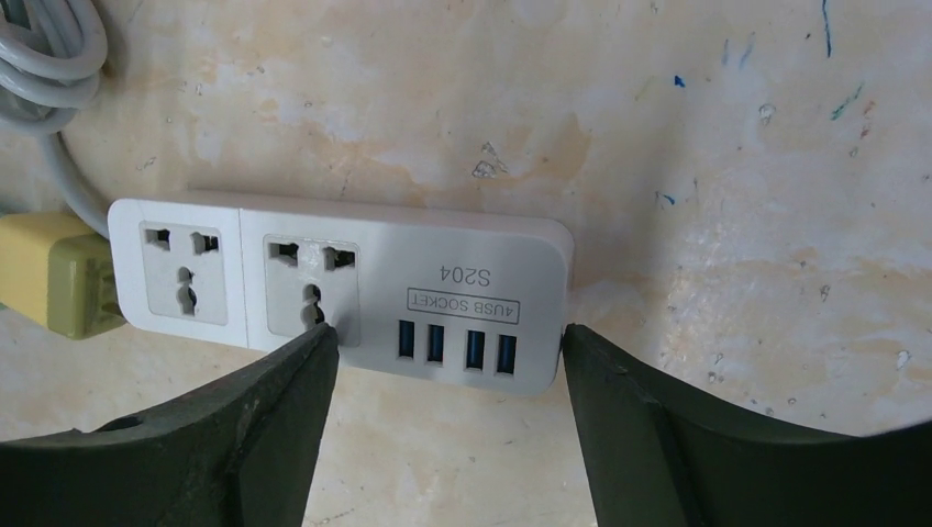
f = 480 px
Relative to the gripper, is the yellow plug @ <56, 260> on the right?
no
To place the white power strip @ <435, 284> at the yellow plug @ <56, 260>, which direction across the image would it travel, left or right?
left
